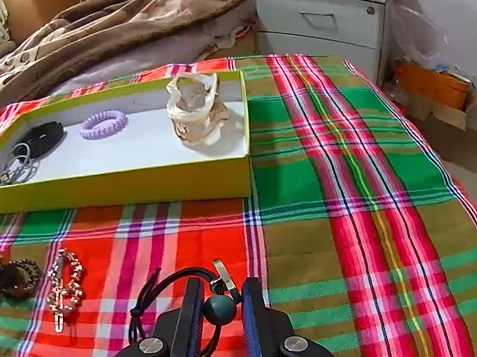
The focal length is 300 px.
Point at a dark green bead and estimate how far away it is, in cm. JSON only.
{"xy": [220, 310], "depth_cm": 11.0}
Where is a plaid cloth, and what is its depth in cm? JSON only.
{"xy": [358, 235], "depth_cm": 16.8}
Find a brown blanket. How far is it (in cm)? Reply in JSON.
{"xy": [71, 33], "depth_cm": 90.2}
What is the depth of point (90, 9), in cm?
110.6
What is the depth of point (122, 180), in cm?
18.9
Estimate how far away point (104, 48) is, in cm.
56.9
